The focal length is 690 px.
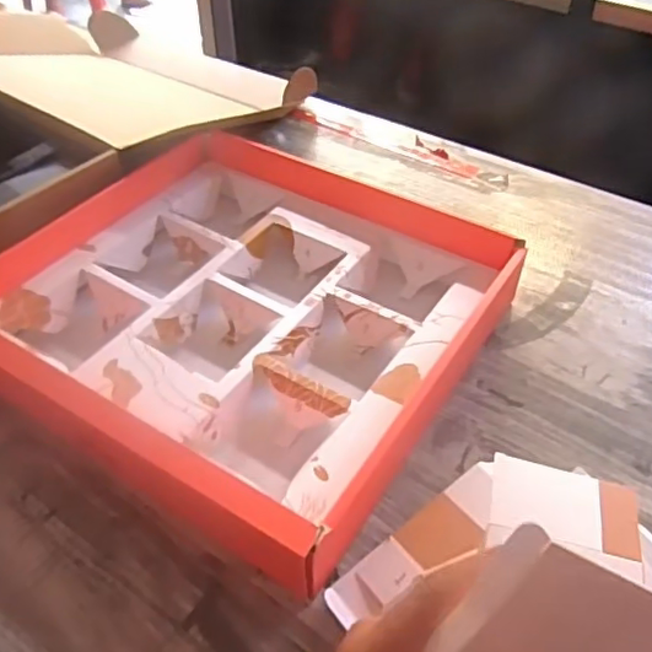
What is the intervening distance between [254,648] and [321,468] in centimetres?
11.5

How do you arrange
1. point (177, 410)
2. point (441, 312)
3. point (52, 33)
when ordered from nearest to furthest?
1. point (177, 410)
2. point (441, 312)
3. point (52, 33)

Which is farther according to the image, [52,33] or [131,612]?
[52,33]

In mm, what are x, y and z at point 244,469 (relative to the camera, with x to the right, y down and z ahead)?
(-59, 105, 521)

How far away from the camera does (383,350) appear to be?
590mm

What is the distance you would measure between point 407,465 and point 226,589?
15.6 cm

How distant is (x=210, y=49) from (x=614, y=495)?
1.34m

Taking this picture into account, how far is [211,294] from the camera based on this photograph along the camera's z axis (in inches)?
24.45

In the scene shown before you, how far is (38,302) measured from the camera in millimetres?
606

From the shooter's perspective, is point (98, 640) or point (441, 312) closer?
point (98, 640)

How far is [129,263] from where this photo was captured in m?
0.66

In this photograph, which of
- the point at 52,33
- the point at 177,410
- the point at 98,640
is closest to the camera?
the point at 98,640

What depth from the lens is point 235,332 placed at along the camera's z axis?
61.3 centimetres

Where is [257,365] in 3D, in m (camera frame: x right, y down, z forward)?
(-0.054, 0.030, 0.546)

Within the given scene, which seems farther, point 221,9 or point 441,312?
point 221,9

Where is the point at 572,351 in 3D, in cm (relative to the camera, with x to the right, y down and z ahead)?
(21.4, 2.1, 59.7)

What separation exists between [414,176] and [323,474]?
1.407 feet

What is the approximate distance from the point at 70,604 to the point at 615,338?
47.5 centimetres

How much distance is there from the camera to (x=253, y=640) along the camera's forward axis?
0.44 m

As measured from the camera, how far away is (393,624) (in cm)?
28.7

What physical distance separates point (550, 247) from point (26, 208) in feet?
1.68

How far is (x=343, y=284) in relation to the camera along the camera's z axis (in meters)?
0.62

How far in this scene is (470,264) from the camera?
0.61m
